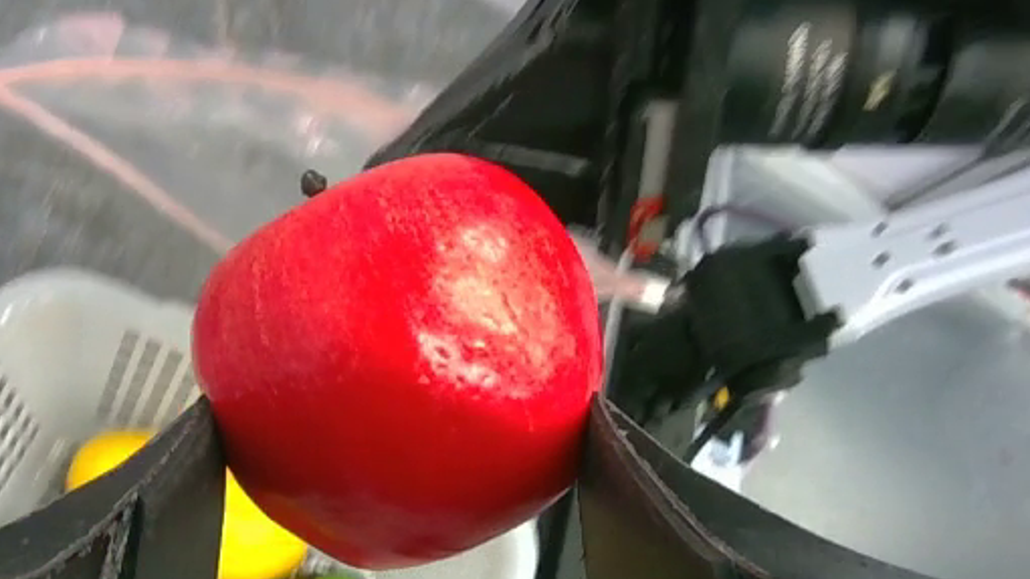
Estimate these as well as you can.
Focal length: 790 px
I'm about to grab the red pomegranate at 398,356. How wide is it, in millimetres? 68 mm
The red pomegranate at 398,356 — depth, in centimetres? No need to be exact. 12 cm
